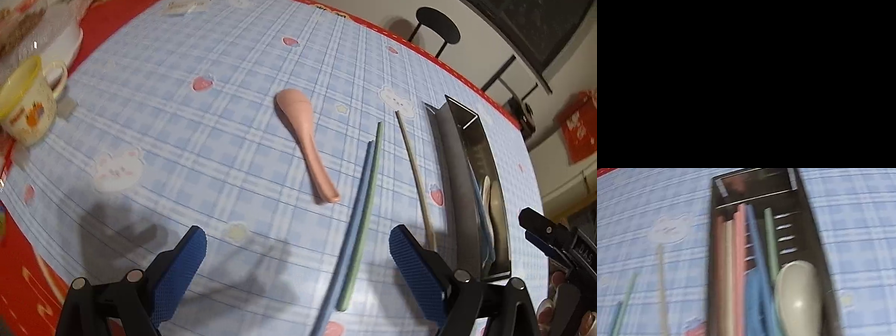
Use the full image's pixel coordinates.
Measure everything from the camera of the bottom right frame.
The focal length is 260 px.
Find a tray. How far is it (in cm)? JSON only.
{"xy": [714, 313], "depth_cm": 19.7}
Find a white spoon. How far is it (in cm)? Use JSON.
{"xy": [801, 313], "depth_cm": 19.4}
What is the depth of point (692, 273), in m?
0.274
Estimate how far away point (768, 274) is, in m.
0.227
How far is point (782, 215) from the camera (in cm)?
27.1
